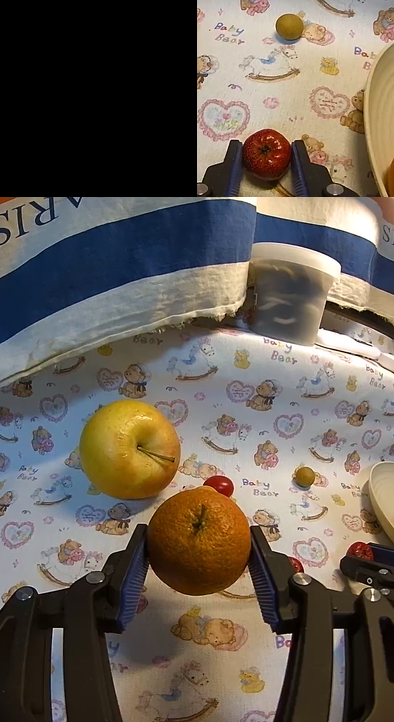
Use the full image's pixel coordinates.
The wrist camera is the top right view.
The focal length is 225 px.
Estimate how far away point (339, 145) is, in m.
0.135
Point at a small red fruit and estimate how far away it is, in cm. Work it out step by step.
Position in the image: (267, 149)
Opposite edges: (245, 140), (287, 166)
Span in the image = √((287 − 245)² + (166 − 140)²) = 49 px
Actual span ≈ 2.7 cm
Distance = focal length × actual span / span in the image = 225 × 2.7 / 49 = 12.4 cm
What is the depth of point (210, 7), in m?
0.224
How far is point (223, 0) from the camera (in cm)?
22.1
